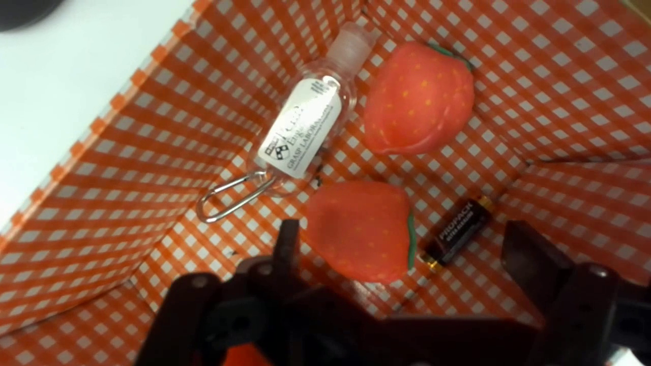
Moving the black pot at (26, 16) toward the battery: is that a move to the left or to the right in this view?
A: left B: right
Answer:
B
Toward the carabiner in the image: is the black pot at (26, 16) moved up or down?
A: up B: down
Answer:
B
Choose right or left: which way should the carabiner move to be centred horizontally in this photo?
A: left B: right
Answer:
B
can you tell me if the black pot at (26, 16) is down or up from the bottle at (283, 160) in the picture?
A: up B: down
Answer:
A
